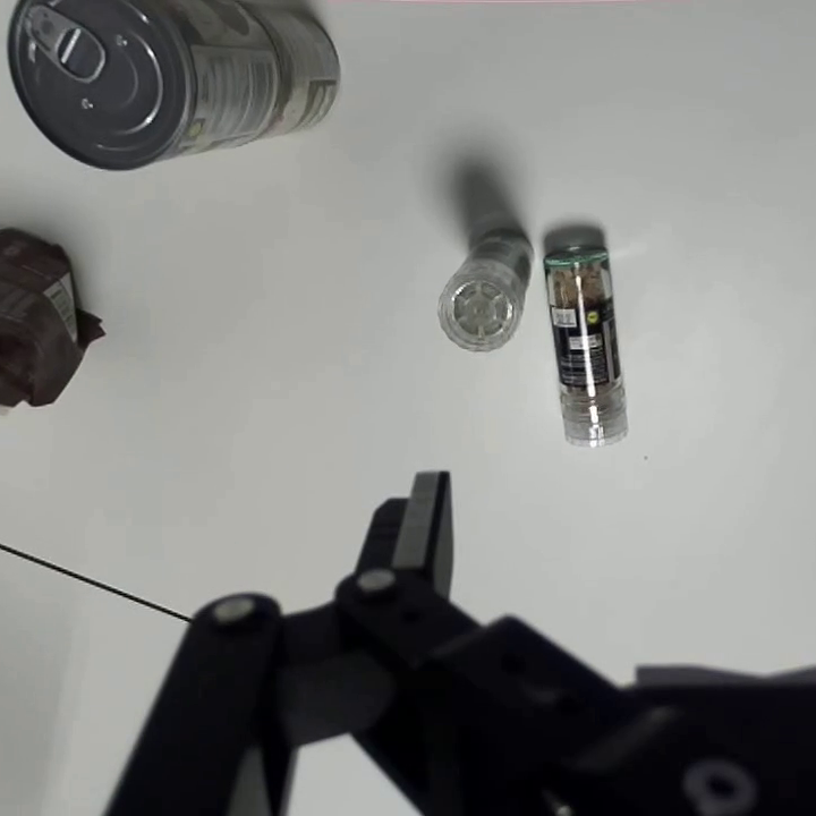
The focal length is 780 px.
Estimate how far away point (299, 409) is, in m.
0.60
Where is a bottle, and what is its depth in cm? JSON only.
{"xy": [577, 264], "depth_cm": 49.6}
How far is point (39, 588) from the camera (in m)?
0.69
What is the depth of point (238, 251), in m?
0.55
